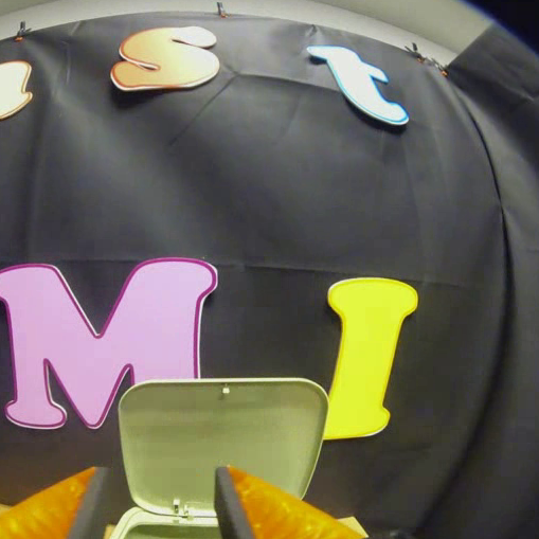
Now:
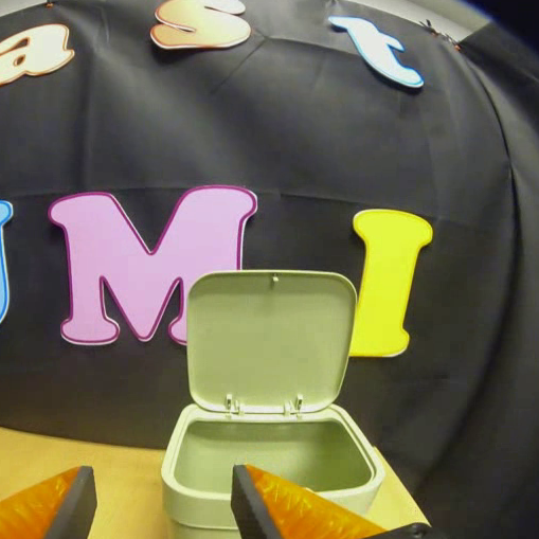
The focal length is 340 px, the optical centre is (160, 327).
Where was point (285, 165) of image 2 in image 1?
[251, 231]
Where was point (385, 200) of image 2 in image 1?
[365, 266]
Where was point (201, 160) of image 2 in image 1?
[156, 225]
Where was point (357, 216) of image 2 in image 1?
[332, 288]
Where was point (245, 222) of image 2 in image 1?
[203, 302]
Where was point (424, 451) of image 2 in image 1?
[404, 518]
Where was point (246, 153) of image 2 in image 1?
[206, 215]
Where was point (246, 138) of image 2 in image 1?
[207, 199]
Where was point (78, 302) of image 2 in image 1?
[23, 384]
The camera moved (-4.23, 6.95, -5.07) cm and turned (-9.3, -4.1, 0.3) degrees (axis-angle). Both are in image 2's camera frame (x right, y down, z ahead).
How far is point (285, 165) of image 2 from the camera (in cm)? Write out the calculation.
In image 1: (251, 231)
Lens distortion: too large to triangulate
Depth ≈ 46.8 cm
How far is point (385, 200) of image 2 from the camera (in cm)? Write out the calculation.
In image 1: (365, 266)
Lens distortion: too large to triangulate
Depth ≈ 44.5 cm
